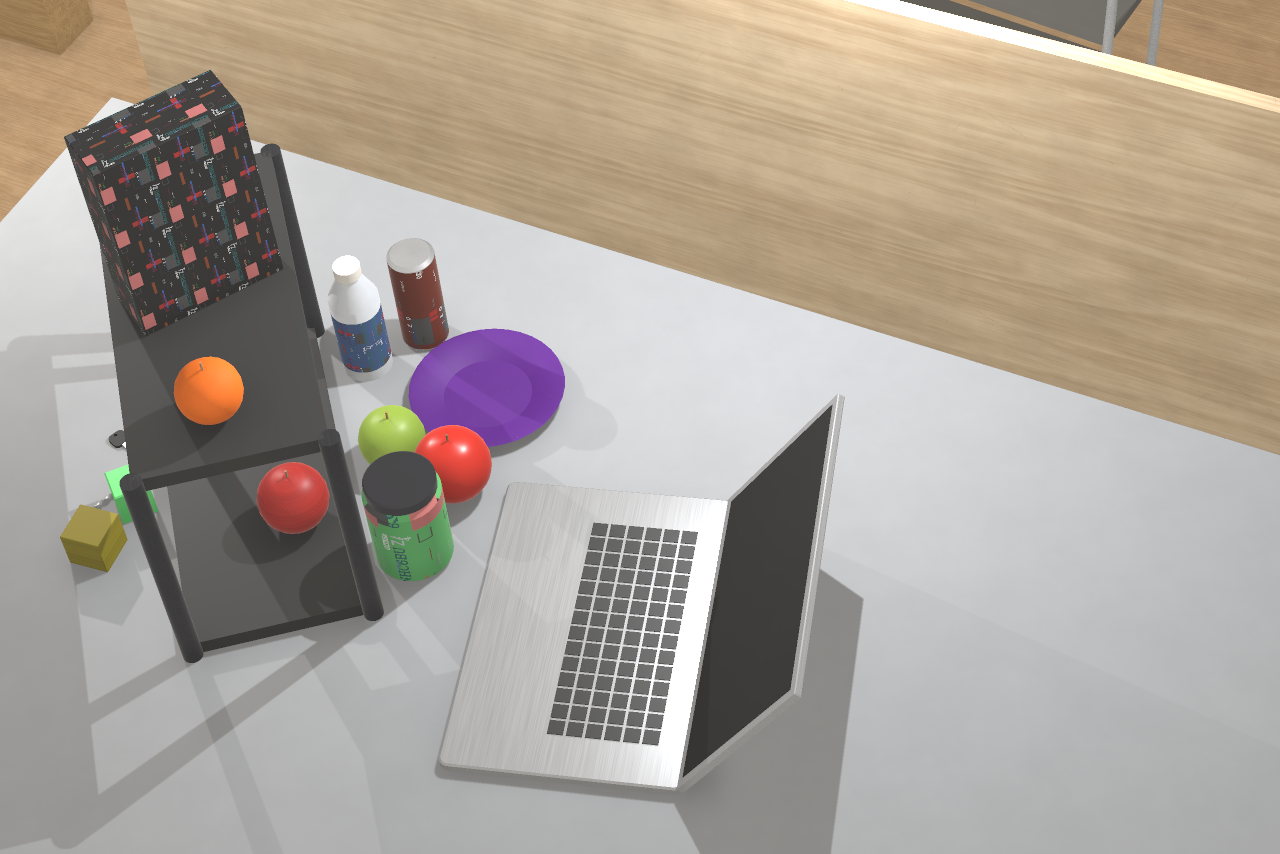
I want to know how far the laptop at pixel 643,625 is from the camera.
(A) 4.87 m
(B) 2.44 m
B

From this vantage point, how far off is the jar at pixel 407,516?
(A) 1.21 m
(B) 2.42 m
B

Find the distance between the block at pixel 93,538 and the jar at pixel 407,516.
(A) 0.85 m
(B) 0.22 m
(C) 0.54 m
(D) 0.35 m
D

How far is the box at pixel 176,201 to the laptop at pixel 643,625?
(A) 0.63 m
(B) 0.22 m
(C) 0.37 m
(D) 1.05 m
A

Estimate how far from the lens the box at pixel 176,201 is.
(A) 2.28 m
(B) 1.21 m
A

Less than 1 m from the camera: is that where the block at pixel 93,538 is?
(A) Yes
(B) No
B

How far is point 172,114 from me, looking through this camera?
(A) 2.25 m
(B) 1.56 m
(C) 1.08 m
A

